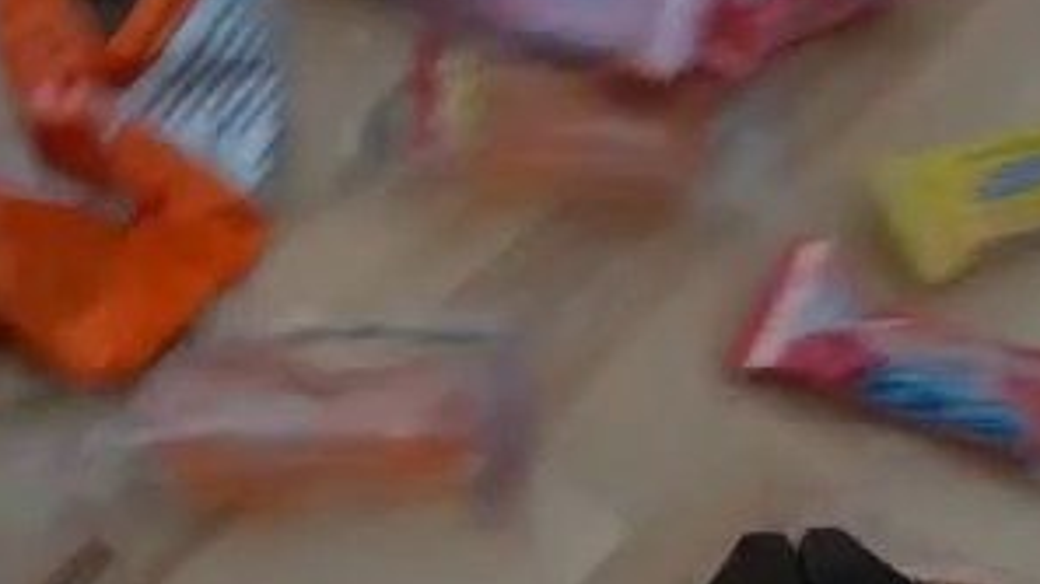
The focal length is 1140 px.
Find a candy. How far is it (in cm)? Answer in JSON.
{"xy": [1034, 187], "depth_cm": 20.4}
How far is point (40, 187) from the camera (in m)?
0.162
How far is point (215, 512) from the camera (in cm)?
15.8
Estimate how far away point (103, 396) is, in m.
0.160
